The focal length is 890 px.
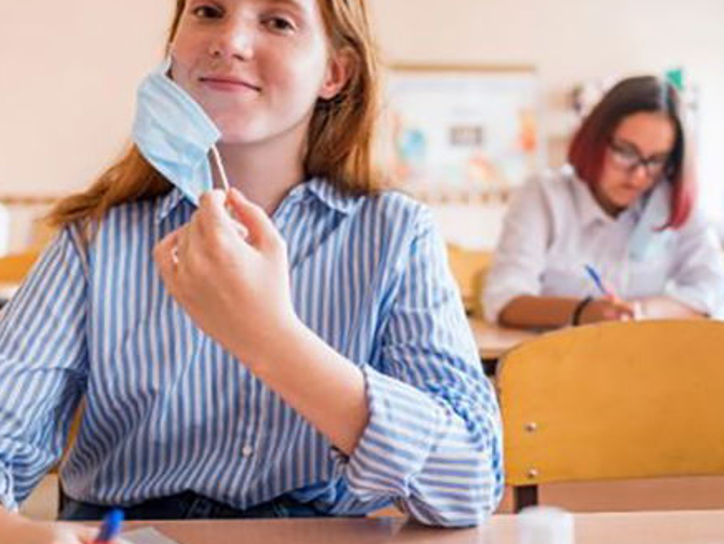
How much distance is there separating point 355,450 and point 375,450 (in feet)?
0.06

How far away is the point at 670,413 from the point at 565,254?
123cm

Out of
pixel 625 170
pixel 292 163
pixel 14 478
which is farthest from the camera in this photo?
pixel 625 170

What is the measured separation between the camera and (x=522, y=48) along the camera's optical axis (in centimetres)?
655

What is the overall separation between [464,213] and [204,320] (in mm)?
6043

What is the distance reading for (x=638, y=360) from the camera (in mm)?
1105

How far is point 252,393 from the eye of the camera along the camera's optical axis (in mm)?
890

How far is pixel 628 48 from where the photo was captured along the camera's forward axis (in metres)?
6.57

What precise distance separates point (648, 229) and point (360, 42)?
1431 millimetres

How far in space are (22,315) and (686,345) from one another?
0.77m

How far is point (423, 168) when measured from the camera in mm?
6612

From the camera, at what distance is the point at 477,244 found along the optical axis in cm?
671

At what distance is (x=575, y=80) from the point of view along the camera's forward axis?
654 centimetres

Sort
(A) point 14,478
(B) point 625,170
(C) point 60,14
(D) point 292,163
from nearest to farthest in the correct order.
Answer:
(A) point 14,478 < (D) point 292,163 < (B) point 625,170 < (C) point 60,14

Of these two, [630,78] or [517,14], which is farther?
[517,14]

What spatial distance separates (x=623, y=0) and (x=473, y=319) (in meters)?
4.89

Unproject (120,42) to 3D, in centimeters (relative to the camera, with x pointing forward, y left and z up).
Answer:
(653, 177, 168)

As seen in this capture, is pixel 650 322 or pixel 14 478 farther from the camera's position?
pixel 650 322

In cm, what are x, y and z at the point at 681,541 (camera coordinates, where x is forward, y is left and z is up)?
(67, -24, -20)

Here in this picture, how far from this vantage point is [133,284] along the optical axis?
2.95 feet

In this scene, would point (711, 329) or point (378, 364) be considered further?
point (711, 329)

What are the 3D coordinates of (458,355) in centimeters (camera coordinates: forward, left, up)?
(85, -9, -8)

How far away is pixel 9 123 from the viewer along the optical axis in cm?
648
